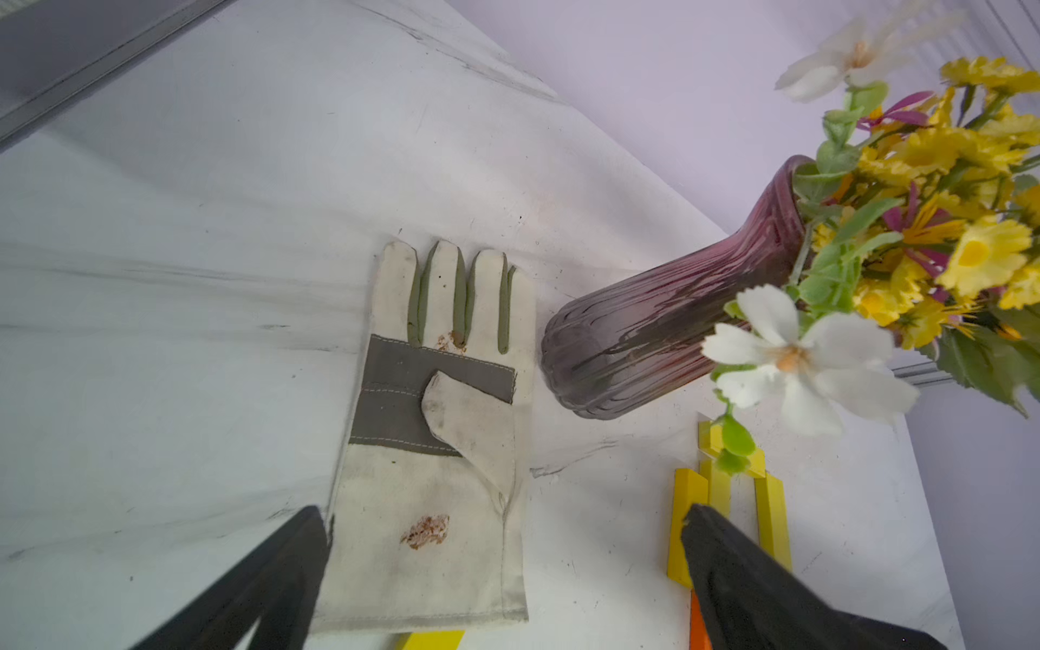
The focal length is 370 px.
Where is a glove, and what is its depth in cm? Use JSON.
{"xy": [424, 567], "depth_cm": 23.8}
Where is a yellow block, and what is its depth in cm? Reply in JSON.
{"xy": [691, 483], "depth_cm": 35.4}
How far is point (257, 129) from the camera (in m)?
0.286
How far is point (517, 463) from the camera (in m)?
0.292
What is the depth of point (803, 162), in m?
0.173
